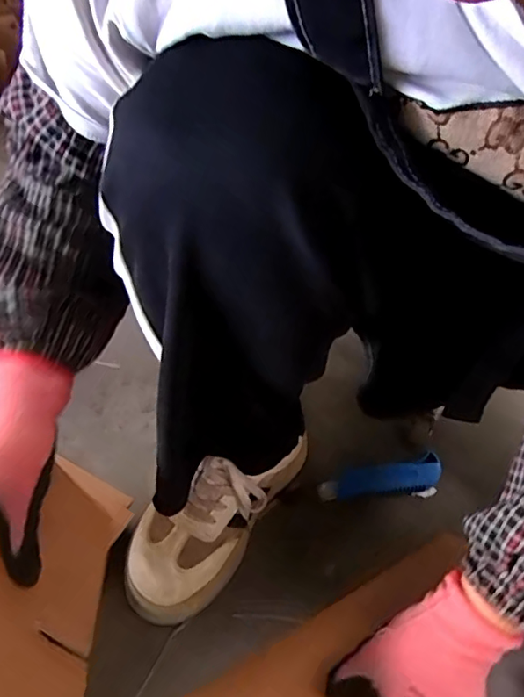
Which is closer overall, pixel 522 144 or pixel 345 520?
pixel 522 144

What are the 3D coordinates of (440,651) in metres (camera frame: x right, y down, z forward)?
(0.110, 0.188, 0.335)

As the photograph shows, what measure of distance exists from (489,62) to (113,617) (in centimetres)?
47.8

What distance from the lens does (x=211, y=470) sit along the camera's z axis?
496 millimetres

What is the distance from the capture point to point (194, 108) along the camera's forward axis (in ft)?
0.652

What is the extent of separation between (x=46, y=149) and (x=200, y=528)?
1.095 ft

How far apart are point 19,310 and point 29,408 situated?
65mm

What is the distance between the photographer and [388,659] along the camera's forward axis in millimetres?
350

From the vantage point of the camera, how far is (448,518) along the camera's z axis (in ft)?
1.911

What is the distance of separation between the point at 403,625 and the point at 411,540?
0.704ft

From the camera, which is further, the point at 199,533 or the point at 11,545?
the point at 199,533

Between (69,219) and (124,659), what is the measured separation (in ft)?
1.182

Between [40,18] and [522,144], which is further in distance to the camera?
[40,18]

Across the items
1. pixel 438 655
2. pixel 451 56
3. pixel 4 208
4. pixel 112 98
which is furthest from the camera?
pixel 4 208

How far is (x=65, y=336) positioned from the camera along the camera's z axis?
0.377 metres

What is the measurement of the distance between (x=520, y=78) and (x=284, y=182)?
87 millimetres

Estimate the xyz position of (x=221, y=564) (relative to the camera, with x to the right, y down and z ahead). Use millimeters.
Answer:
(-36, 196, 492)

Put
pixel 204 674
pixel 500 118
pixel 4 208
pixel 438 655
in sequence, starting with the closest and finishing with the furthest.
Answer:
pixel 500 118 < pixel 438 655 < pixel 4 208 < pixel 204 674

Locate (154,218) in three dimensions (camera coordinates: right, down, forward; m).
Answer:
(-0.044, -0.053, 0.220)

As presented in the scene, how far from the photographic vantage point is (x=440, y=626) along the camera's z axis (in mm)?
342

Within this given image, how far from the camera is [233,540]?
0.498 meters

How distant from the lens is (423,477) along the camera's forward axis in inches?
23.67

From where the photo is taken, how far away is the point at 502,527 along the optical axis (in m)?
0.325
